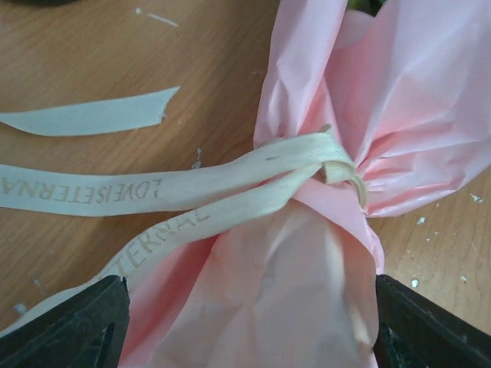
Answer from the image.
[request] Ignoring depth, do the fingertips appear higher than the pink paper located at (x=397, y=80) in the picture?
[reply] no
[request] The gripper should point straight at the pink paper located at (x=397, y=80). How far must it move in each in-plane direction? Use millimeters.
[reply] 62 millimetres to the right, then 59 millimetres up
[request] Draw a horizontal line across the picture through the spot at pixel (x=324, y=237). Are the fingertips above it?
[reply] no
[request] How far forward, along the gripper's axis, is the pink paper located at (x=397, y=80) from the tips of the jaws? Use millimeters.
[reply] 59 millimetres
